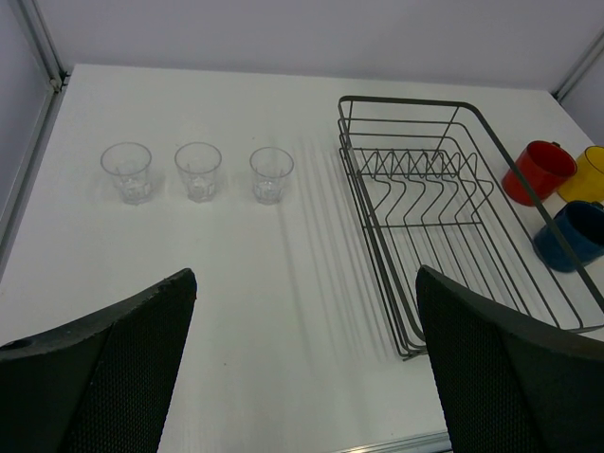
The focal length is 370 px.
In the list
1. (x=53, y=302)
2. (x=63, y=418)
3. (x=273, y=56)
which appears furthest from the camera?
(x=273, y=56)

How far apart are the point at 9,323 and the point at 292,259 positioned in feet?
1.117

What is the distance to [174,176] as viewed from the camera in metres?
0.581

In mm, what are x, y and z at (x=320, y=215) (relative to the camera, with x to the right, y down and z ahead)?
(28, -17, 578)

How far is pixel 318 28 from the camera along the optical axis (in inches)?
29.04

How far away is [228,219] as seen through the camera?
0.548 metres

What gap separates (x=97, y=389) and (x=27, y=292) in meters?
0.460

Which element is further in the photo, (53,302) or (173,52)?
(173,52)

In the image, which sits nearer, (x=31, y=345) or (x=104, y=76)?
(x=31, y=345)

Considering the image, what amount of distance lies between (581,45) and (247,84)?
0.802 m

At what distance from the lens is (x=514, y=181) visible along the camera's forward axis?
0.661 metres

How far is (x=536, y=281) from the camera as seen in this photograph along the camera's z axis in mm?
564

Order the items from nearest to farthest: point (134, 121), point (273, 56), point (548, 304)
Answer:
point (548, 304) < point (134, 121) < point (273, 56)

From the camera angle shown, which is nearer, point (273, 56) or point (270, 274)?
point (270, 274)

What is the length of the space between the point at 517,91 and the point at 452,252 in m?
0.595

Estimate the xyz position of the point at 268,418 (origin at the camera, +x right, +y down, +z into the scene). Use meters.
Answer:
(-0.036, 0.208, 0.400)

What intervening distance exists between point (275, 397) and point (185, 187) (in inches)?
13.05

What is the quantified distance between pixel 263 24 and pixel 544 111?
0.690 m

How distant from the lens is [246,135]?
0.662 m

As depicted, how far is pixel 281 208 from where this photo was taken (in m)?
0.575

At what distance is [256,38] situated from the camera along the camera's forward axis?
28.88 inches

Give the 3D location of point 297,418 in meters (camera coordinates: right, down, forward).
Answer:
(-0.005, 0.210, 0.404)

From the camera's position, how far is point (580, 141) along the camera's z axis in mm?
823
